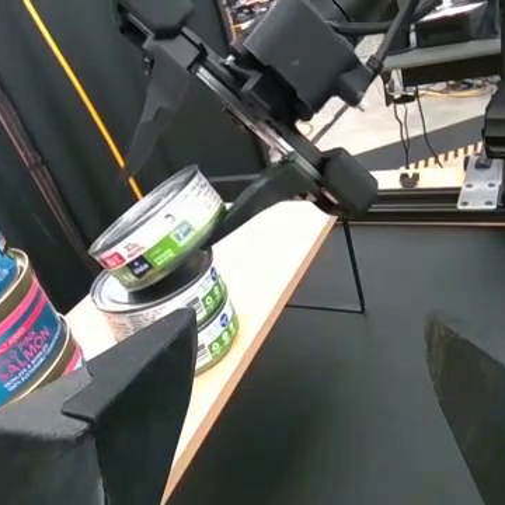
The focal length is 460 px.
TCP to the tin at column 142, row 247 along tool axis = 148mm
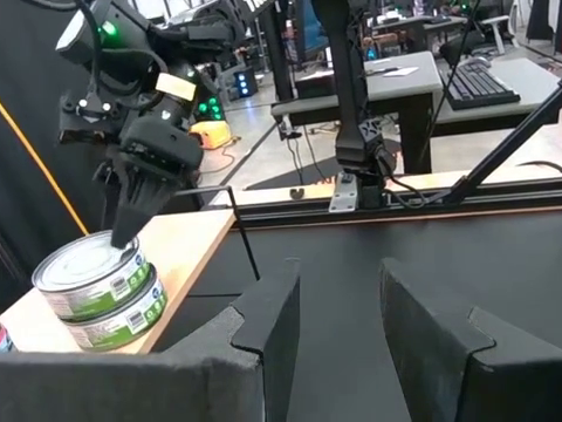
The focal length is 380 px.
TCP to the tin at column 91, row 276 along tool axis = 164mm
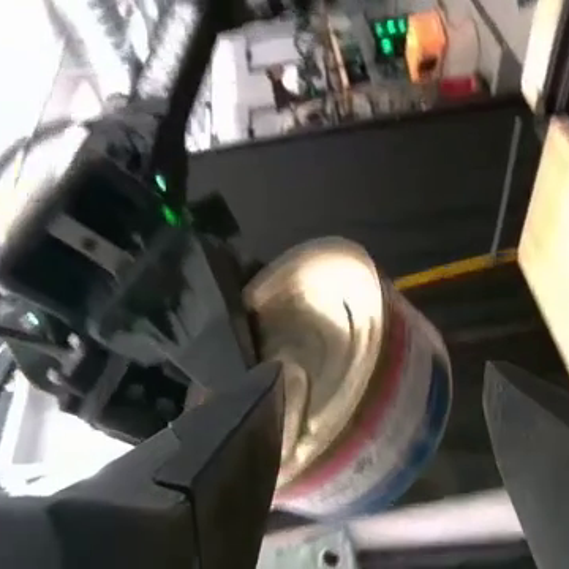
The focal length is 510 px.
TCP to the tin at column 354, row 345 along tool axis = 40mm
